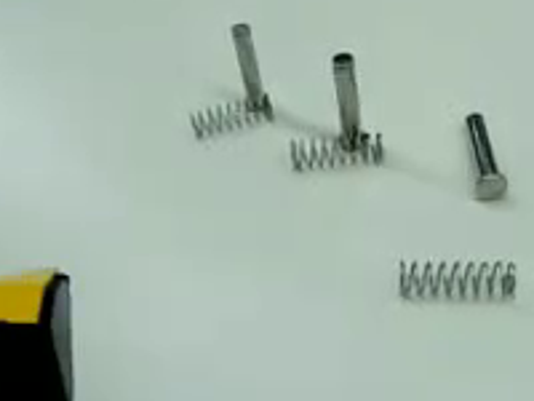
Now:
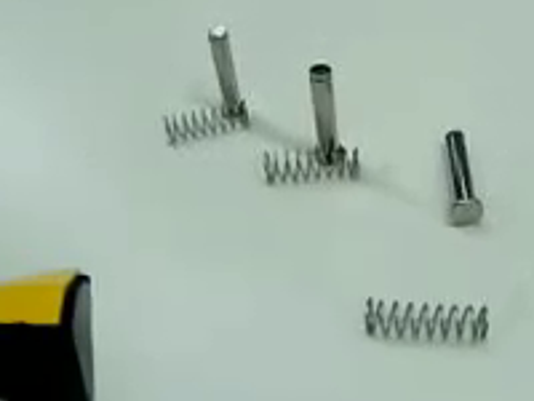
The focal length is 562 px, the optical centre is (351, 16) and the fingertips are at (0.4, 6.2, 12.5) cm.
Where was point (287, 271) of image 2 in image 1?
[316, 251]
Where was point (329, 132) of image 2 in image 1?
[353, 119]
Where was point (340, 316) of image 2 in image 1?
[370, 290]
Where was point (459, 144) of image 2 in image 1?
[479, 126]
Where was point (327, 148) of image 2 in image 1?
[350, 134]
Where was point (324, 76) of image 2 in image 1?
[346, 64]
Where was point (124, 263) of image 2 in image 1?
[152, 253]
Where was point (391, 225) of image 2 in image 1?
[415, 205]
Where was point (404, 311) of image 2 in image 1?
[436, 271]
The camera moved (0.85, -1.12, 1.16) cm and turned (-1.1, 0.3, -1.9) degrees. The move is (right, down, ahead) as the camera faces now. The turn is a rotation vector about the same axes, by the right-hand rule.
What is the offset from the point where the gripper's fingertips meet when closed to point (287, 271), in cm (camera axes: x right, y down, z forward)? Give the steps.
Same point in image 1: (316, 251)
Lens distortion: too large to triangulate
Estimated depth ≈ 24.0 cm
Right of the camera ≈ -3.0 cm
Down from the camera ≈ 11.8 cm
Offset = (right, down, depth) - fingertips = (-3.0, 11.8, 24.0) - (0.4, 6.2, 12.5) = (-3.4, 5.6, 11.5) cm
If I closed now, would that point be between the fingertips? no
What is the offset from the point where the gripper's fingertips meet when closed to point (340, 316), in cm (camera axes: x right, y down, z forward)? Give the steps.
Same point in image 1: (370, 290)
Lens distortion: too large to triangulate
Estimated depth ≈ 21.8 cm
Right of the camera ≈ -0.5 cm
Down from the camera ≈ 12.9 cm
Offset = (right, down, depth) - fingertips = (-0.5, 12.9, 21.8) - (0.4, 6.2, 12.5) = (-0.9, 6.7, 9.3) cm
If I closed now, would that point be between the fingertips? no
